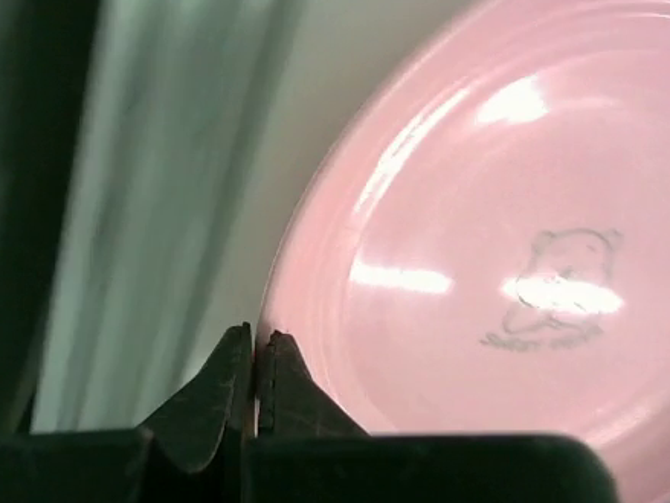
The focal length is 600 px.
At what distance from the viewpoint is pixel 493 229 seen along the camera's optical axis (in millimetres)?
174

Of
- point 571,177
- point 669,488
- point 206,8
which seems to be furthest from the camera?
point 669,488

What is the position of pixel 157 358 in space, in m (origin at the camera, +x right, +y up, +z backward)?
(-0.058, -0.035, -0.190)

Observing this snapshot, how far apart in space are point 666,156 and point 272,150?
0.368ft

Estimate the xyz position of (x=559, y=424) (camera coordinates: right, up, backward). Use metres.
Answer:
(0.079, -0.062, -0.215)

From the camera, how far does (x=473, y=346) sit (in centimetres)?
18.9

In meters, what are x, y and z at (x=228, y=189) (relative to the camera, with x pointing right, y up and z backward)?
(-0.030, 0.017, -0.167)

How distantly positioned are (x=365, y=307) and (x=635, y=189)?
0.09 metres

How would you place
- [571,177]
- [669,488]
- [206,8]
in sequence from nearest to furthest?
[206,8]
[571,177]
[669,488]

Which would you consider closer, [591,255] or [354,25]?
[354,25]

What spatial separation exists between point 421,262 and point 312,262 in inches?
1.27

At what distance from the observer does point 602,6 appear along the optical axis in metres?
0.16

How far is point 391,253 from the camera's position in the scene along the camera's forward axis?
17.1 centimetres

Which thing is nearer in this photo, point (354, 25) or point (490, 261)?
point (354, 25)

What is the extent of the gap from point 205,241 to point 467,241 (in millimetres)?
75

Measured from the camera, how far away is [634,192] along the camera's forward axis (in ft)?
0.59

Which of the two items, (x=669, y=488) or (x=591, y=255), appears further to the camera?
(x=669, y=488)

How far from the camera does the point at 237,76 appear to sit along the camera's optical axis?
155mm

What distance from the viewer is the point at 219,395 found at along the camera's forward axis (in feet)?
0.32

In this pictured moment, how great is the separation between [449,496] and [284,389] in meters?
0.07

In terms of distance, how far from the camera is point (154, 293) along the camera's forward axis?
0.18 meters

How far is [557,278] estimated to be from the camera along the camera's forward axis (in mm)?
185

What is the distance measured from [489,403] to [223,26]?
143 millimetres
